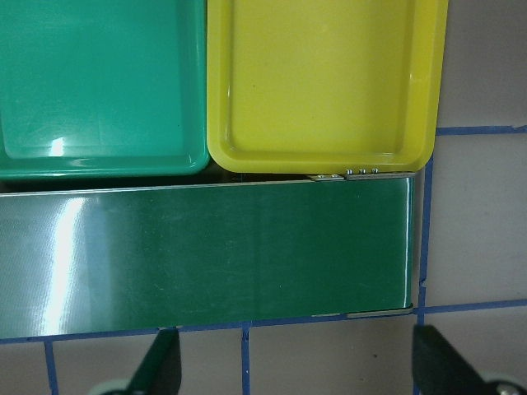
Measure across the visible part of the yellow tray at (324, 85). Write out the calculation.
Actual size: about 26.2 cm
Edges: (207, 86), (439, 86)
Apparent size = 439 - 207 = 232 px
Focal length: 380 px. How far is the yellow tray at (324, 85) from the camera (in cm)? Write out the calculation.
Depth = focal length * actual size / apparent size = 380 * 26.2 / 232 = 42.9 cm
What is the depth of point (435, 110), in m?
0.44
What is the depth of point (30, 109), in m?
0.42
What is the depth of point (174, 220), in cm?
39.2
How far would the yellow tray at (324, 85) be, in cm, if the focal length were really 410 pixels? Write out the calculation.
Depth = focal length * actual size / apparent size = 410 * 26.2 / 232 = 46.3 cm
